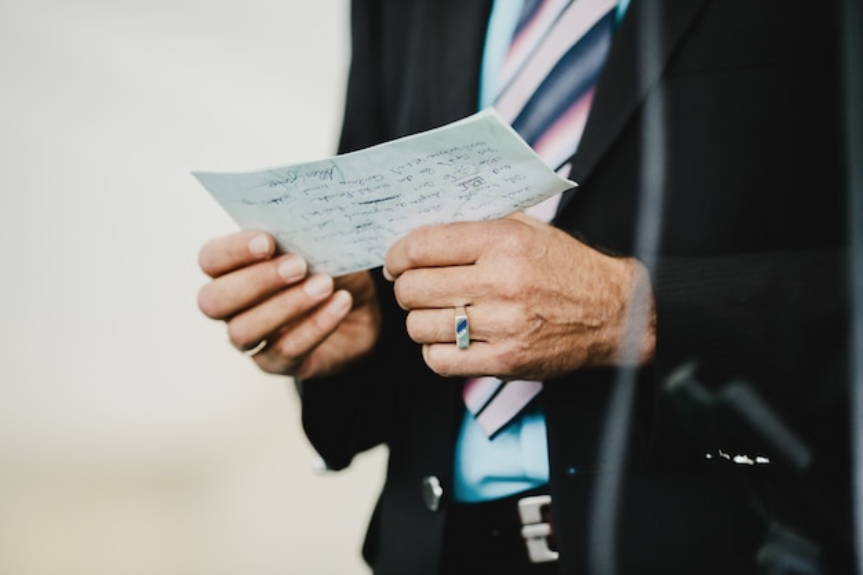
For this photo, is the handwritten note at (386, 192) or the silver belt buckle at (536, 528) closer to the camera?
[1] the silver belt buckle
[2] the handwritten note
2
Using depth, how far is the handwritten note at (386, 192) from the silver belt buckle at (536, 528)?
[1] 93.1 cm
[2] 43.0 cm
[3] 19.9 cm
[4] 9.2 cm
3
